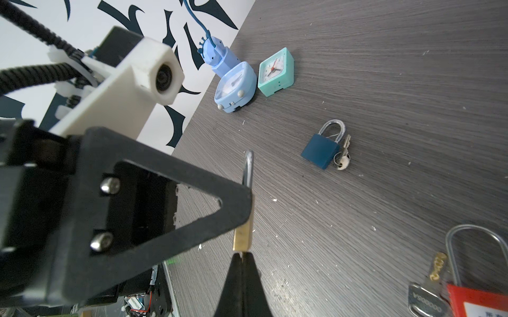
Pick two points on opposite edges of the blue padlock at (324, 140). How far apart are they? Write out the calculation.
True span: about 3.7 cm
Edge pixels: (315, 134), (340, 151)
Apparent span = sqrt((340 - 315)^2 + (151 - 134)^2) = 30 px
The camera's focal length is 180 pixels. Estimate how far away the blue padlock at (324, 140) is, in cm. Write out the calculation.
Depth = focal length * true span / apparent span = 180 * 3.7 / 30 = 22.2 cm
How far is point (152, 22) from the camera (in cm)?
47.8
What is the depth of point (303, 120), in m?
0.28
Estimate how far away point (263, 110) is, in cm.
34.7
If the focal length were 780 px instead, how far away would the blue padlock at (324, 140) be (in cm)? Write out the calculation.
Depth = focal length * true span / apparent span = 780 * 3.7 / 30 = 96.2 cm
